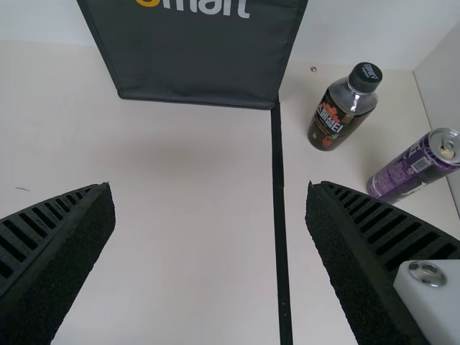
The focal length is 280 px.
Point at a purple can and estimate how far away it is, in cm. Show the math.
Pixel: (413, 170)
Endpoints: (407, 149), (425, 184)
Span in pixels = √((425 - 407)² + (184 - 149)²) = 39 px
Actual span ≈ 5.4 cm
Depth = focal length × actual span / span in pixels = 280 × 5.4 / 39 = 38.8 cm
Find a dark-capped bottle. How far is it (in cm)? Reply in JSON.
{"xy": [337, 118], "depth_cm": 42.7}
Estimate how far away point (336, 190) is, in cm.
10.3
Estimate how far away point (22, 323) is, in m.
0.062
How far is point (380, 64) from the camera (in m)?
0.612
